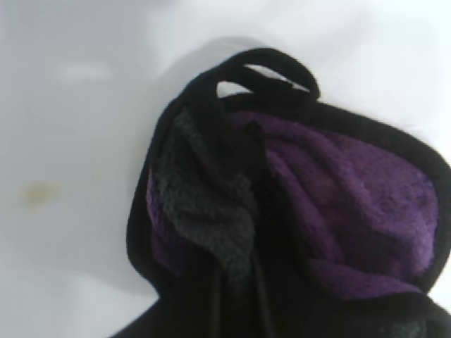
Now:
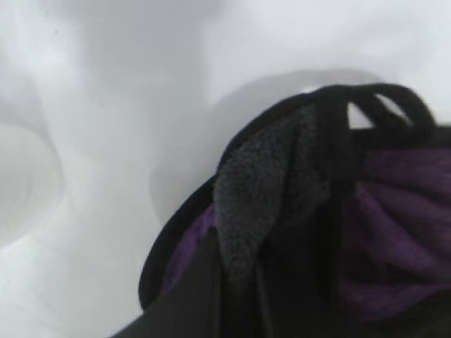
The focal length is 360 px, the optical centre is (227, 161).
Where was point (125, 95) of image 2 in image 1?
out of view
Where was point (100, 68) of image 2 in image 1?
out of view
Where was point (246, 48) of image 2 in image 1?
out of view
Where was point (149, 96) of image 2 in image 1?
out of view
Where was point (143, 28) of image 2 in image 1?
out of view
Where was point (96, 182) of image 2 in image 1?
out of view
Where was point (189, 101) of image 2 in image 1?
out of view
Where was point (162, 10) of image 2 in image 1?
out of view
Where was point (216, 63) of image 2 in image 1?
out of view
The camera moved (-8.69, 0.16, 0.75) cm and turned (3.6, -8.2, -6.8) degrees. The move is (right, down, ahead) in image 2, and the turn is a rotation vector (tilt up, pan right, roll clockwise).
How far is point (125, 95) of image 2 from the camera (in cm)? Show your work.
Match in image 1: out of view, so can't triangulate
Depth ≈ 15.3 cm
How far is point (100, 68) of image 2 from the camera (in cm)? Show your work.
Match in image 1: out of view, so can't triangulate
Depth ≈ 15.6 cm
